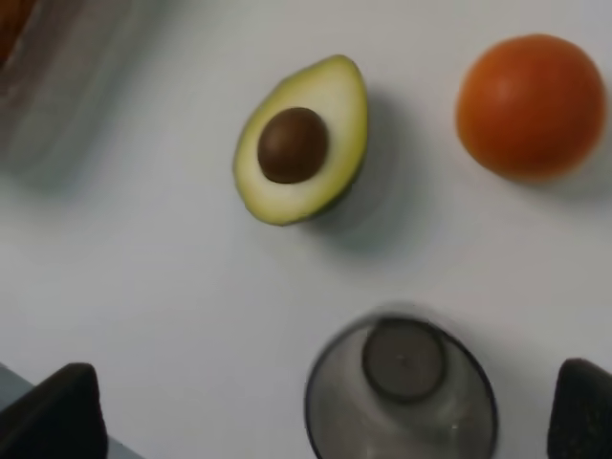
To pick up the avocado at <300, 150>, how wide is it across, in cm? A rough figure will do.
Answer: 8 cm
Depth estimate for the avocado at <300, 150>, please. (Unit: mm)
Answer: 270 mm
